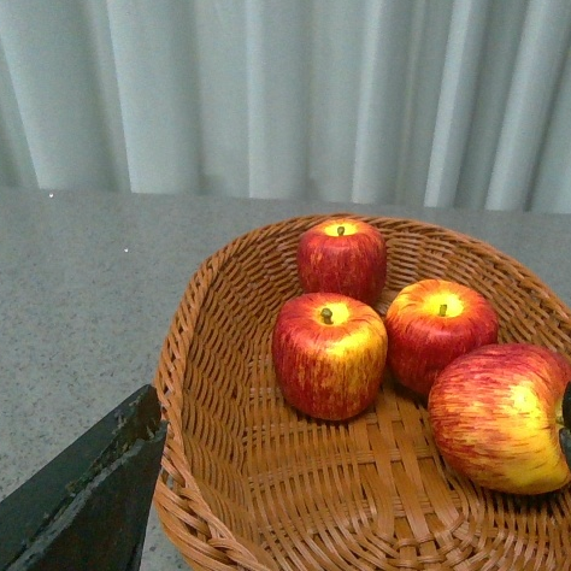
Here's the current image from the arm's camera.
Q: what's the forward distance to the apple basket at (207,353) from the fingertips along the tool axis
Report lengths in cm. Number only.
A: 15.2
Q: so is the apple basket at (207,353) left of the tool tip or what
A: yes
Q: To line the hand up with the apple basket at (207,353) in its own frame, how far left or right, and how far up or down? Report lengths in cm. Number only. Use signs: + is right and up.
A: [-6.9, -10.7]
